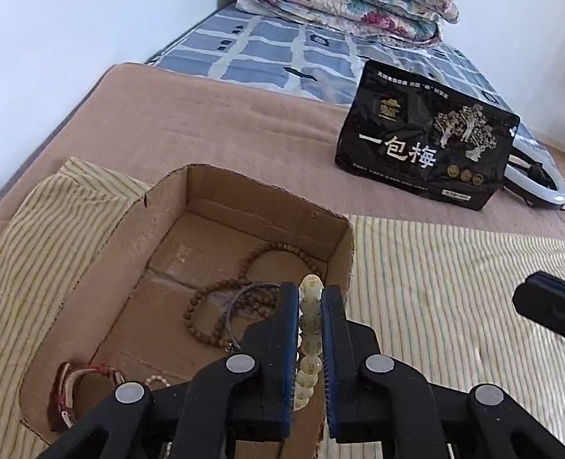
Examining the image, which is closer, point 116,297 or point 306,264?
point 116,297

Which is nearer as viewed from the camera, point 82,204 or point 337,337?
point 337,337

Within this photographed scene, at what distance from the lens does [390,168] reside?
450 millimetres

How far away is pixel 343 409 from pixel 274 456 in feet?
0.625

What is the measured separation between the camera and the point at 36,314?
243 millimetres

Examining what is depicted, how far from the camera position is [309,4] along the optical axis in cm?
95.5

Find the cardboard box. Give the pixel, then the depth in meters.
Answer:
(133,215), 0.267 meters

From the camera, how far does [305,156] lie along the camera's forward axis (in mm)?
471

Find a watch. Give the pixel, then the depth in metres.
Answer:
(75, 388), 0.210 metres

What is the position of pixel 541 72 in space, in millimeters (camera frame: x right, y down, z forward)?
(1356, -809, 1375)

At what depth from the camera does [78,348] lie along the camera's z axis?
8.40 inches

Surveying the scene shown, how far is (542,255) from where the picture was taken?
0.423 meters

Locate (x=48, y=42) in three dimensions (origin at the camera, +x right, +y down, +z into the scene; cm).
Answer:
(-30.0, -22.4, 32.9)

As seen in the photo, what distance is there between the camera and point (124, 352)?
244 mm

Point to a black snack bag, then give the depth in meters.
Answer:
(427, 143), 0.431 meters

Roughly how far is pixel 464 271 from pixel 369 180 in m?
0.175

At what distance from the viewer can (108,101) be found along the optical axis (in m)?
0.459

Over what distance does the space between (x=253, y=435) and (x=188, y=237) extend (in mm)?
272

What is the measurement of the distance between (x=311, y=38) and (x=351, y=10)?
21.7 cm

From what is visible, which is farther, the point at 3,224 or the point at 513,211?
the point at 513,211

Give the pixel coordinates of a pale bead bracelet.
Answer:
[309, 337]
